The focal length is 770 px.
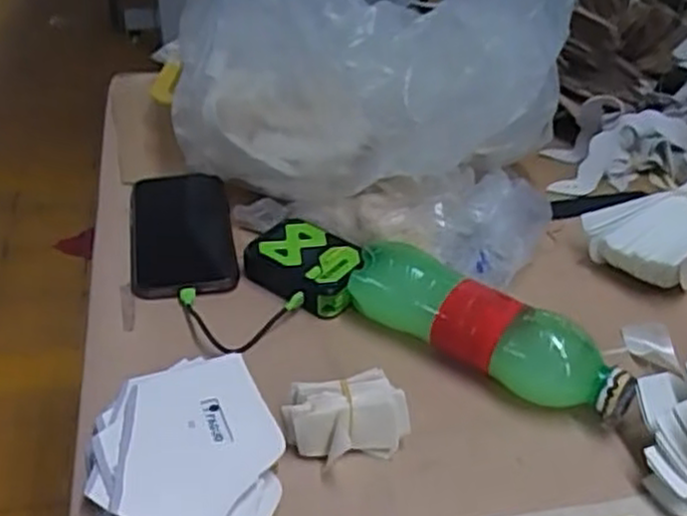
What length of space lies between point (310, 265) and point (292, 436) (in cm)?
16.7

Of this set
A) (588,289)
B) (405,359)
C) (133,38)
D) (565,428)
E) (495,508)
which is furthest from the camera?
(133,38)

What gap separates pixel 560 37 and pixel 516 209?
13.3 centimetres

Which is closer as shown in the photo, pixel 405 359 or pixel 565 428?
pixel 565 428

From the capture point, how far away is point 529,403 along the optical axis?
506 mm

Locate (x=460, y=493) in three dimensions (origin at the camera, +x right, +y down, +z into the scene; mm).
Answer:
(69, 139, 448)

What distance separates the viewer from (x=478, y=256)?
1.928 feet

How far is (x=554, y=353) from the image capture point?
0.49 m

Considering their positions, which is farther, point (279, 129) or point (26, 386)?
point (26, 386)

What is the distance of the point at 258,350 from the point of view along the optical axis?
1.783 feet

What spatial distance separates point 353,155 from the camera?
2.032ft

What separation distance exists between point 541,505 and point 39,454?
1087 millimetres

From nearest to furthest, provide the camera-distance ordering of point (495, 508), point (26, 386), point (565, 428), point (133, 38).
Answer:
point (495, 508) < point (565, 428) < point (26, 386) < point (133, 38)

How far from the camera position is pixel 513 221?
0.60m

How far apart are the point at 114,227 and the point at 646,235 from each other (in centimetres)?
43.1

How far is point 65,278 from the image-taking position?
1718 millimetres

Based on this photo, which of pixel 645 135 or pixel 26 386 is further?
pixel 26 386

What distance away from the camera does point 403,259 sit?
0.56 metres

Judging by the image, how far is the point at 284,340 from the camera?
0.56 metres

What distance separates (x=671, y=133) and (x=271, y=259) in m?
0.41

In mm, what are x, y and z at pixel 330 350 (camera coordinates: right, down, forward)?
(-10, 67, 552)

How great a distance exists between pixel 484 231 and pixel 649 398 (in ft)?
0.60

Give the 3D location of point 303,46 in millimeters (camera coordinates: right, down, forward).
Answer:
(-32, -168, 618)
